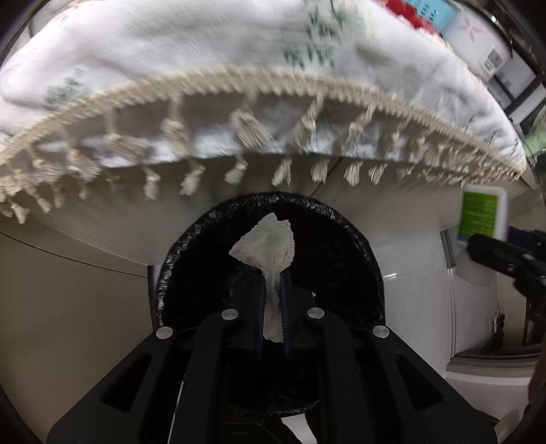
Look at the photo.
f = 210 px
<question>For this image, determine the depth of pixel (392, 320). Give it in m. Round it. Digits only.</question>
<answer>0.87</answer>
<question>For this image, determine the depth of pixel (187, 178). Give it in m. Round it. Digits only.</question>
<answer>0.13</answer>
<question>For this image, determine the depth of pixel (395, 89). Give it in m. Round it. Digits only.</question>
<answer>0.07</answer>
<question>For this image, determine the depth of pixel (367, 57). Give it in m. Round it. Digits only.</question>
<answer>0.06</answer>
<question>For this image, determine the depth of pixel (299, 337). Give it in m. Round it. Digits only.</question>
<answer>0.07</answer>
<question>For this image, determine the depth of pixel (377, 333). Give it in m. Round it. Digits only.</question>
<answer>0.06</answer>
